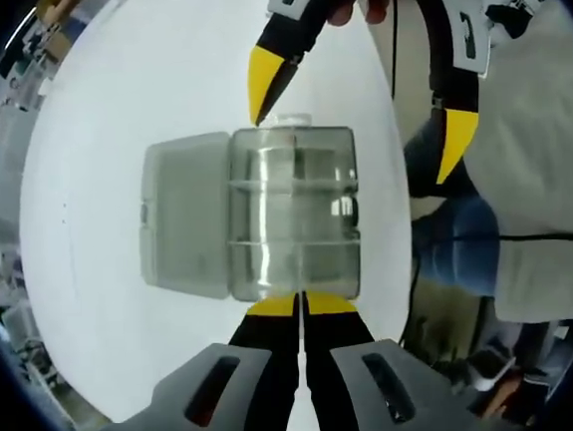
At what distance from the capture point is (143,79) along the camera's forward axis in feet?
0.819

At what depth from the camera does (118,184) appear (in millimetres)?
241

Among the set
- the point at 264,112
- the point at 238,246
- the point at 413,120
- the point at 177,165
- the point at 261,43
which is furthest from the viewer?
the point at 413,120

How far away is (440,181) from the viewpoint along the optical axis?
0.102m

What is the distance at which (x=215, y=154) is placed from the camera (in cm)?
21.6

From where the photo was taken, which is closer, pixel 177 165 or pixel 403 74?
pixel 177 165

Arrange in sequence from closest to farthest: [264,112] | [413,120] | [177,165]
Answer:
[264,112], [177,165], [413,120]

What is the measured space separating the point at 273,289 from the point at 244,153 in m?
0.153

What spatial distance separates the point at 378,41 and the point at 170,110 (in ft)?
5.242

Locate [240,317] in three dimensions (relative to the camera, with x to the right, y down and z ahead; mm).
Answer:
(-55, 121, 226)

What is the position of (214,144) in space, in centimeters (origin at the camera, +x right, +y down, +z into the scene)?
(-7.7, -7.5, 20.8)

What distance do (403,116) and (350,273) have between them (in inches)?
45.63

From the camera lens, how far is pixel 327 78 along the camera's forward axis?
236 millimetres

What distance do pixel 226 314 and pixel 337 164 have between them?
8.55 inches

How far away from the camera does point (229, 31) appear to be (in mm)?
247

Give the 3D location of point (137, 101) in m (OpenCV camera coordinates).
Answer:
(-0.253, -0.181, 0.247)

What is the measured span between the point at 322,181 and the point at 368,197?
56 millimetres

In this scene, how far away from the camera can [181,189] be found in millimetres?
227

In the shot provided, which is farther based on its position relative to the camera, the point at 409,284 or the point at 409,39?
the point at 409,39

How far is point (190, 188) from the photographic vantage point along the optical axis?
22.7 cm

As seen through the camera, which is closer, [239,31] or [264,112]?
[264,112]

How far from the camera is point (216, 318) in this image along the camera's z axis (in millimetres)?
227

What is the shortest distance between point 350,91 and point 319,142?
100 millimetres
